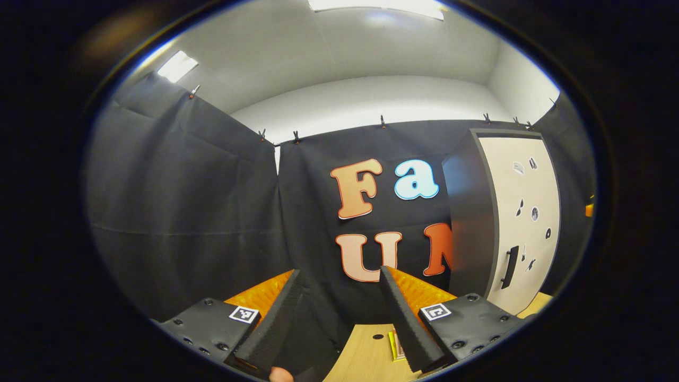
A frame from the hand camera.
Say the depth of point <308, 300>.
1) 0.147 m
2) 0.464 m
3) 0.824 m
4) 0.261 m
=> 3)
Check whether the distance from the camera to point <477, 248> is below 0.2 m.
1) Yes
2) No
=> 2)
Checking: how far is point <429, 131> from my camera right now?
1) 1.722 m
2) 0.834 m
3) 7.352 m
4) 3.559 m
=> 2)
If I'm looking through this camera, how far away is point <330, 136>?
1) 1.005 m
2) 1.827 m
=> 1)
Okay, point <399, 96> versus point <342, 145>: which one's closer to the camera?
1) point <399, 96>
2) point <342, 145>
=> 2)
If you measured straight from point <477, 248> to point <429, 131> with a ruler, what would you get?
1) 1.702 m
2) 1.149 m
3) 0.776 m
=> 3)
distance from camera to point <340, 276>?
1) 0.844 m
2) 1.585 m
=> 1)
What's the spatial distance between point <340, 276> and point <342, 145>?
1) 0.293 m
2) 0.503 m
3) 0.865 m
=> 3)
